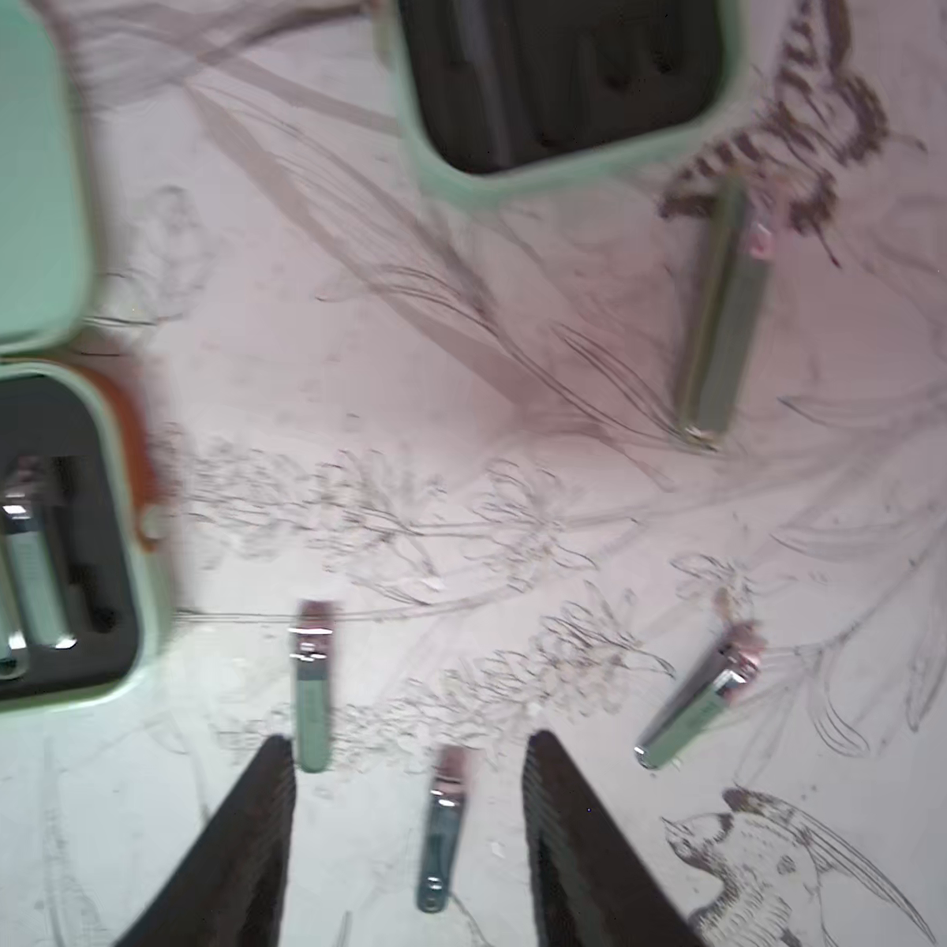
- If the end effector wanted to touch the small loose clipper at pixel <443, 828>, how should it shift along each of its own axes? Use centimeters.
- right: 1.2 cm, down: 11.9 cm, forward: 6.1 cm
